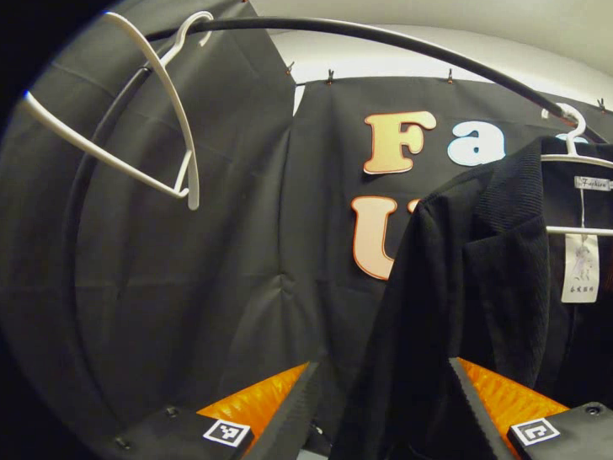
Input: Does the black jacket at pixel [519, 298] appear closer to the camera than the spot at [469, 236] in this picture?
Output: yes
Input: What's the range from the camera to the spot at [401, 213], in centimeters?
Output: approximately 82.6 centimeters
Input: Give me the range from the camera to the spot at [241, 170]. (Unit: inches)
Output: approximately 32.5 inches
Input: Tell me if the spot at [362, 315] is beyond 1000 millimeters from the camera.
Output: no
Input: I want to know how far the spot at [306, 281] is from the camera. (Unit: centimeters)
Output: approximately 89.0 centimeters
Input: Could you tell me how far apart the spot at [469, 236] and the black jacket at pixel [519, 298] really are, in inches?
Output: approximately 3.5 inches
